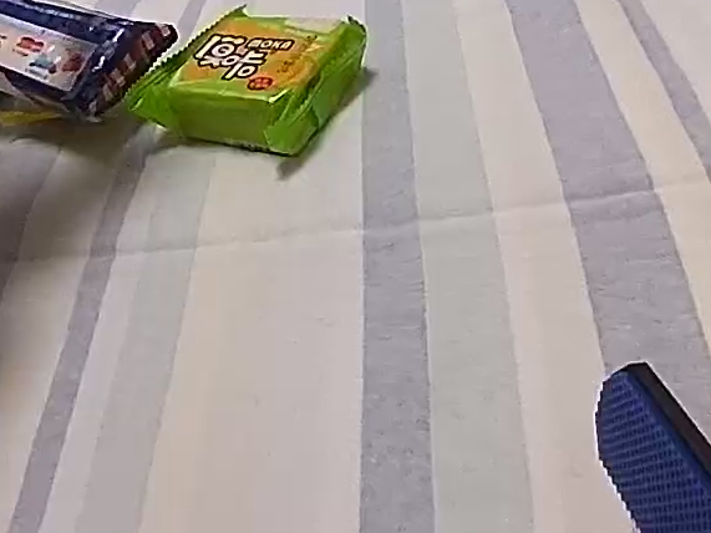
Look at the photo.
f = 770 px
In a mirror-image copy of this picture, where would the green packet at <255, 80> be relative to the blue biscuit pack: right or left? left
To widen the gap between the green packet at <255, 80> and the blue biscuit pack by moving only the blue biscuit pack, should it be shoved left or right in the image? left
